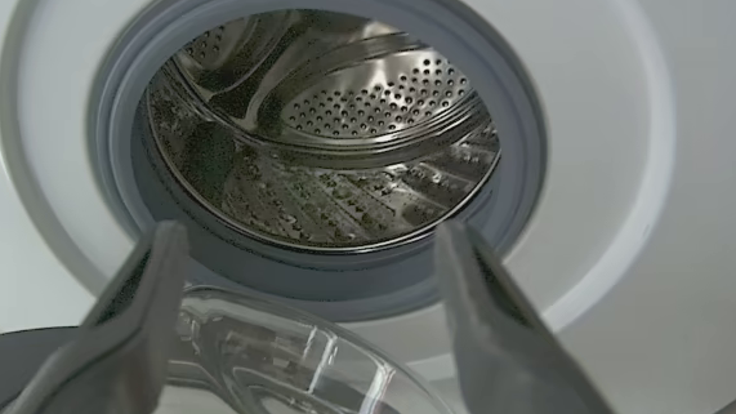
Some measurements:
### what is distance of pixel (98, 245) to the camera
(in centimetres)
54.6 cm

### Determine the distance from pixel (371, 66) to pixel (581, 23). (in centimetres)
46.4 cm

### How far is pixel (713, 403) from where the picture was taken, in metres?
0.637 m

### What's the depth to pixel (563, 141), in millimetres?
455 mm

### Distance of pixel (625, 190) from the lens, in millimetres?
478 mm

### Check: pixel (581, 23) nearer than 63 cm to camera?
yep

